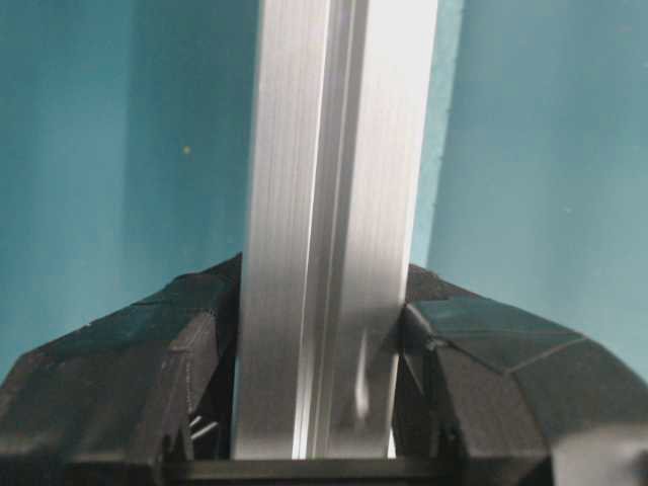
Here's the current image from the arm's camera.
Question: Can you see whether the spot at (178, 301) or the spot at (595, 89) is farther from the camera?
Answer: the spot at (595, 89)

Question: Distance between the spot at (595, 89) and the spot at (511, 134) please
Answer: 0.035 metres

Question: How much distance separates the camera from the spot at (511, 134)?
Answer: 0.248 metres

